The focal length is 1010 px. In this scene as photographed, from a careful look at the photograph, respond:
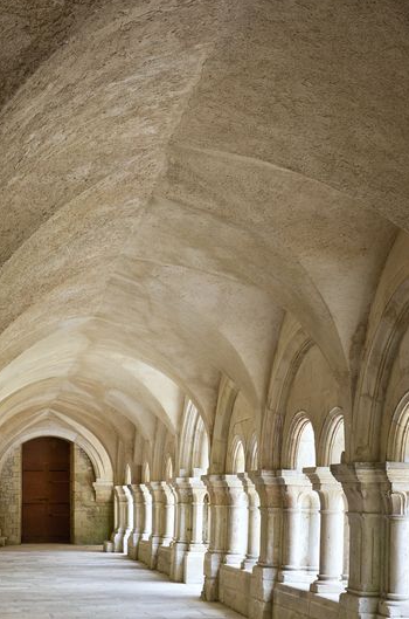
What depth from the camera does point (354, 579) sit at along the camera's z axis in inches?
339

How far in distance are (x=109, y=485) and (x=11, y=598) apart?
1609 cm

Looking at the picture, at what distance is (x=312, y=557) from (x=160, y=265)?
3739 mm

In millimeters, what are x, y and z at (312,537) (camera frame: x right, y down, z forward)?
(1238, 2597, 11398)

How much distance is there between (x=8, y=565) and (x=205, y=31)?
17.9 m

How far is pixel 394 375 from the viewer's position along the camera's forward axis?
8.47 meters

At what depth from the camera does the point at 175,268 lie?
10.8 metres

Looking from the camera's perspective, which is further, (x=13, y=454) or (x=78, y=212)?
(x=13, y=454)

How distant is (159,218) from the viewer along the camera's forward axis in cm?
927

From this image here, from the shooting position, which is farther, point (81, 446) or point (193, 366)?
point (81, 446)

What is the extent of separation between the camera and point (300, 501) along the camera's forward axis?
11377 mm

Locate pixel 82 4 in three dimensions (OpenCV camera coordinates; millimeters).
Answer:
(-523, -1291, 4466)

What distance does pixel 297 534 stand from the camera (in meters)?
11.3

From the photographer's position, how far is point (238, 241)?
30.1 ft

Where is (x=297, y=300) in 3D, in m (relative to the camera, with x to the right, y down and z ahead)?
(0.85, -0.08, 9.41)

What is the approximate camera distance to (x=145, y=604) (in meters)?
13.7

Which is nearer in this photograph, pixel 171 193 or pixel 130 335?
pixel 171 193

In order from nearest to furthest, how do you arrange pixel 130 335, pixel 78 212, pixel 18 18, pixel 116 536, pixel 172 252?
pixel 18 18, pixel 78 212, pixel 172 252, pixel 130 335, pixel 116 536

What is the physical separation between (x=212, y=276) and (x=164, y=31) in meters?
5.69

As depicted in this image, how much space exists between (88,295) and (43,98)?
7316mm

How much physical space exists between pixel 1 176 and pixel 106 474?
25129 millimetres

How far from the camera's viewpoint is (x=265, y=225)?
8.40 m

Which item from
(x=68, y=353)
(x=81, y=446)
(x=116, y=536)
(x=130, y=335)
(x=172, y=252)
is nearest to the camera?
(x=172, y=252)
